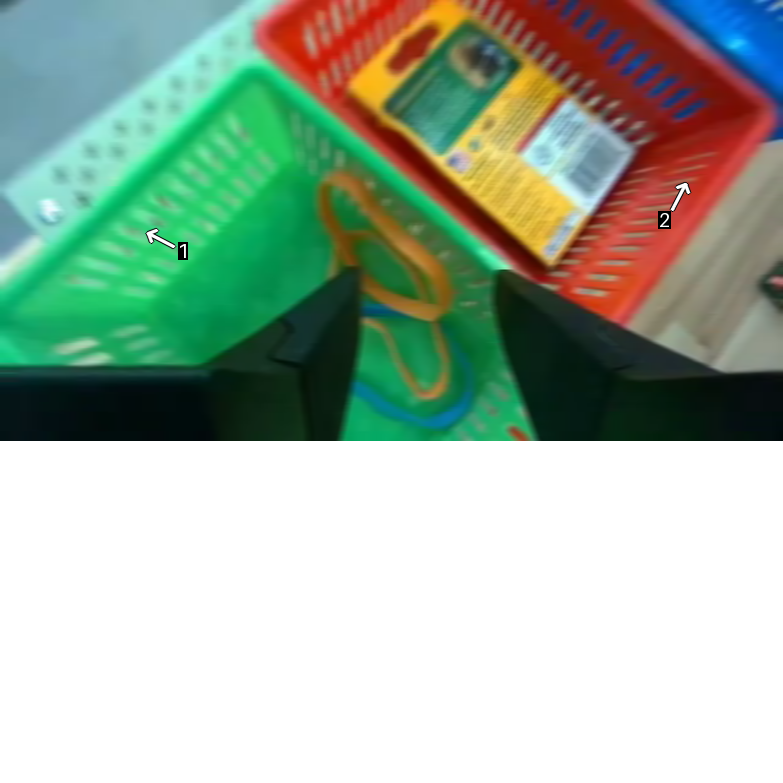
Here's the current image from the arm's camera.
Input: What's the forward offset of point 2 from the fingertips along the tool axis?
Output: ~43 mm
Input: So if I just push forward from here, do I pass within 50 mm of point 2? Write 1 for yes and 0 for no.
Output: 0
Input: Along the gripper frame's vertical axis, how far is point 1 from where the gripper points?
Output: up 5 mm
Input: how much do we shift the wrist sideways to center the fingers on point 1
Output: left 97 mm
